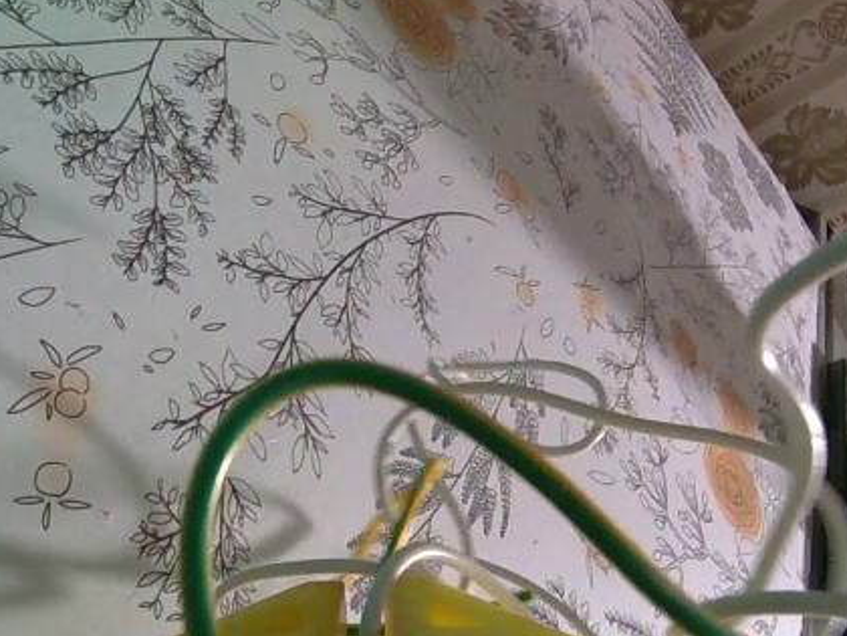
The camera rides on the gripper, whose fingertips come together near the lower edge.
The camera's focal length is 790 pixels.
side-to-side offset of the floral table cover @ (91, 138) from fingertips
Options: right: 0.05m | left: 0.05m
left: 0.05m

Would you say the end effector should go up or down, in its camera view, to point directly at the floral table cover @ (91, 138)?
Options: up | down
up

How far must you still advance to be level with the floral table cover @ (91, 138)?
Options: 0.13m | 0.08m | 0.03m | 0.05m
0.08m

